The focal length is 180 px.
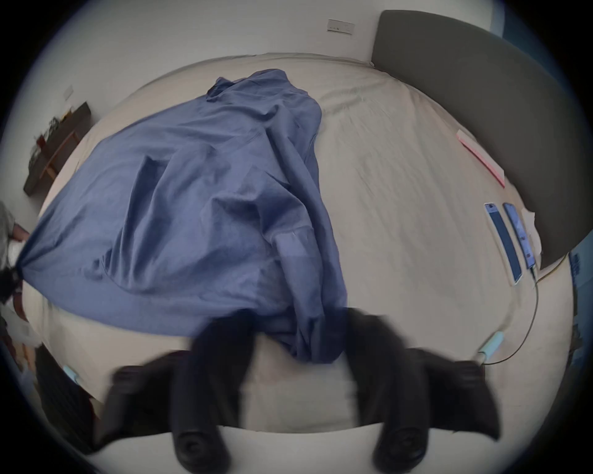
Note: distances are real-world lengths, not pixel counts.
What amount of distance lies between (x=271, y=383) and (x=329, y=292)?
0.099 m

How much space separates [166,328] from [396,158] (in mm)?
375

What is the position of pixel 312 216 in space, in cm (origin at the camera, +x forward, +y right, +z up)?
(20.4, 1.9, 2.5)

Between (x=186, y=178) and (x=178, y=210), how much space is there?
0.052 meters

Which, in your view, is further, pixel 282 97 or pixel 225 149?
pixel 282 97

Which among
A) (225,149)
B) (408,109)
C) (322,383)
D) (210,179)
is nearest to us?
(322,383)

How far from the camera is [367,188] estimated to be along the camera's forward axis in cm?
18.1

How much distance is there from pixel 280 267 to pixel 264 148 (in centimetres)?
19.6

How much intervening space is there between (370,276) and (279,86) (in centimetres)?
41.3

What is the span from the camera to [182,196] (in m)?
0.218

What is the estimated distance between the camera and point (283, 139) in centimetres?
25.2

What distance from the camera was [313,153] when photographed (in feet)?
0.658

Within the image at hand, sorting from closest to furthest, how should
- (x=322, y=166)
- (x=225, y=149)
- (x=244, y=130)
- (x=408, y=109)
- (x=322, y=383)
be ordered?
(x=322, y=383)
(x=322, y=166)
(x=225, y=149)
(x=244, y=130)
(x=408, y=109)

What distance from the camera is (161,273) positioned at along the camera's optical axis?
17.0cm

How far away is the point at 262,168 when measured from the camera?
24.0 centimetres

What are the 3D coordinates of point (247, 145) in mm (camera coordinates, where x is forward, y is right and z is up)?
(265, -83, 156)

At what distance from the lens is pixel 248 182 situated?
218mm

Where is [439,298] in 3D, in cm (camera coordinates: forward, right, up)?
(12.8, 14.1, -6.0)

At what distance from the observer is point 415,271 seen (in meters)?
0.141

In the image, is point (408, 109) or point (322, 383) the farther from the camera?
point (408, 109)

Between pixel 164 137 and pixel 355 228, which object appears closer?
pixel 355 228

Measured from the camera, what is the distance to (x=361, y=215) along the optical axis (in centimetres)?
16.5

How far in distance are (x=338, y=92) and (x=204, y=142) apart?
32.2 centimetres
